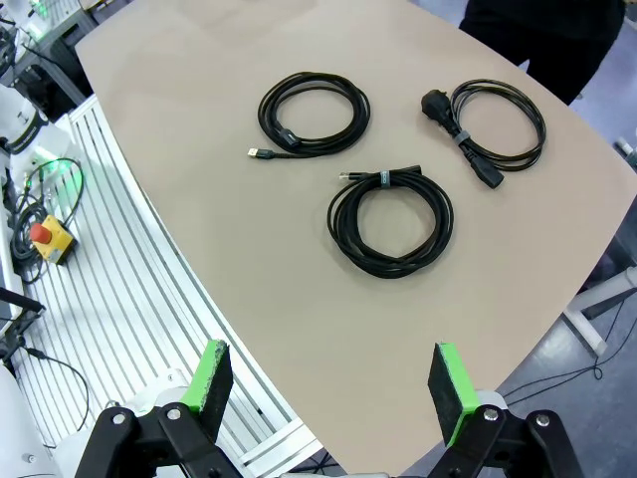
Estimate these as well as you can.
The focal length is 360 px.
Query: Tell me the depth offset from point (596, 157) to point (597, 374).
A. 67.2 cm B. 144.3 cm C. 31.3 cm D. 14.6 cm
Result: A. 67.2 cm
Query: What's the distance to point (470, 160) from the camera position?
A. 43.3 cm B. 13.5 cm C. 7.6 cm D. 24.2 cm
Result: A. 43.3 cm
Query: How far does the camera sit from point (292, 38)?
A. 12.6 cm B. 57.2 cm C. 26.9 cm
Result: B. 57.2 cm
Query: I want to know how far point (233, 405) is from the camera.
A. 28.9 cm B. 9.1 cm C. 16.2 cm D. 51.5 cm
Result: D. 51.5 cm
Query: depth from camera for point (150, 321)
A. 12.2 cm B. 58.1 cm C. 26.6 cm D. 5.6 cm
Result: B. 58.1 cm
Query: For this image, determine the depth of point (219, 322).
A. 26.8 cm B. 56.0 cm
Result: B. 56.0 cm
